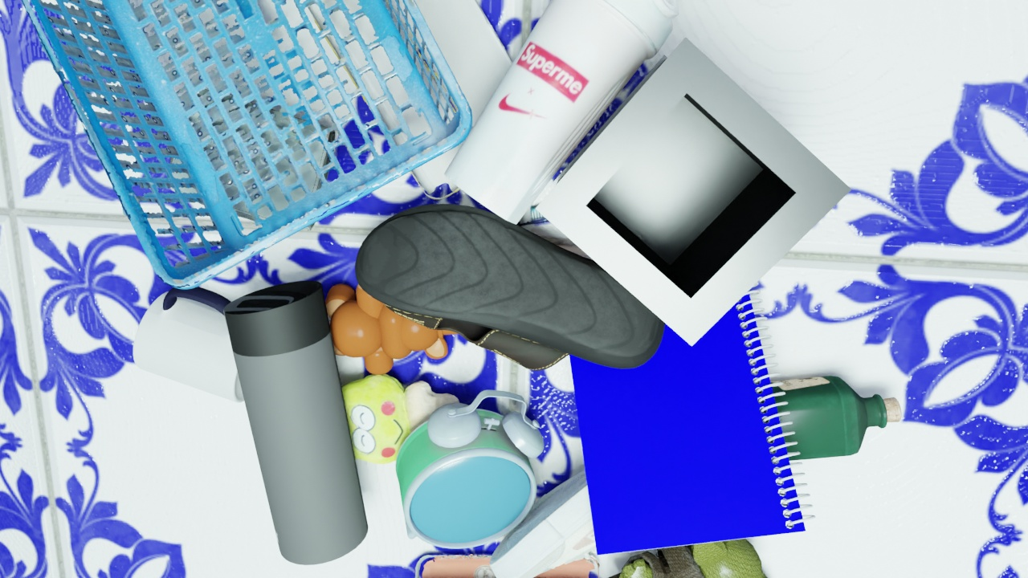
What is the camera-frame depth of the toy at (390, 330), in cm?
67.6
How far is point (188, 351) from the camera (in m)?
0.637
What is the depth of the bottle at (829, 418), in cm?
64.0
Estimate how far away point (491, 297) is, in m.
0.599
